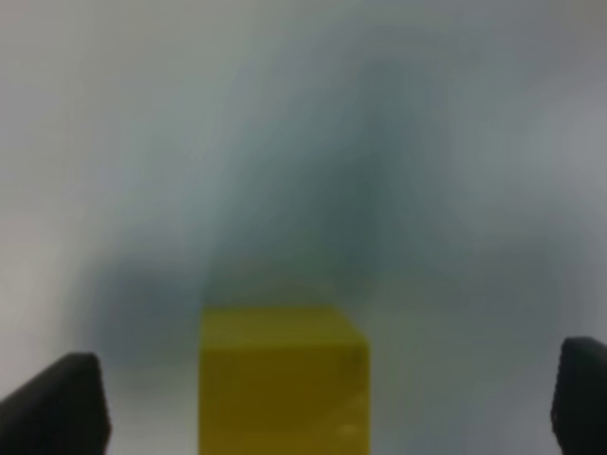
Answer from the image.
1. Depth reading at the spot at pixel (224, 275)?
The range from the camera to the spot at pixel (224, 275) is 17.5 centimeters.
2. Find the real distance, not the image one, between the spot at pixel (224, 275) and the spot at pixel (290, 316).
The actual distance between the spot at pixel (224, 275) and the spot at pixel (290, 316) is close to 2.4 centimeters.
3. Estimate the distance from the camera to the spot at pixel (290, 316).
The spot at pixel (290, 316) is at a depth of 16.9 centimeters.
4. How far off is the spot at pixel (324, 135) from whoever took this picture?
The spot at pixel (324, 135) lies at roughly 18.0 centimeters from the camera.
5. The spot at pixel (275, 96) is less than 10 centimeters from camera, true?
No
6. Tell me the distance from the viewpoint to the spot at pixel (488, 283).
The spot at pixel (488, 283) sits 19.0 centimeters from the camera.
